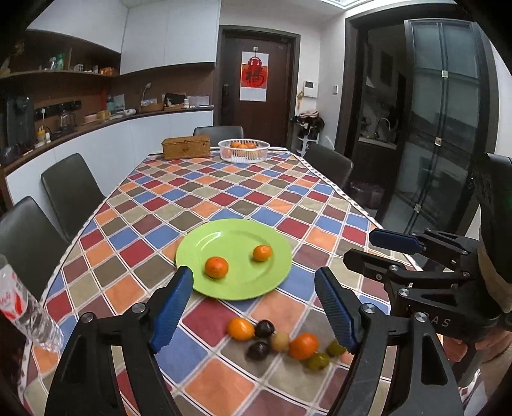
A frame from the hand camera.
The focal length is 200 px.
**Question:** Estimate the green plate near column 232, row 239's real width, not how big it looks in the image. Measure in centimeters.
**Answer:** 21.5 cm

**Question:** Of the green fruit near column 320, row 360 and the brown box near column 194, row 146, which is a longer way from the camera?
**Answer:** the brown box

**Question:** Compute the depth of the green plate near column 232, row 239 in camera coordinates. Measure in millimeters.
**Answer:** 422 mm

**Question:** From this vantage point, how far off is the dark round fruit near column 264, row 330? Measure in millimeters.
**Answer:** 235 mm

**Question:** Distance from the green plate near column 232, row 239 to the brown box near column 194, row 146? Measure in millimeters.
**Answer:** 699 mm

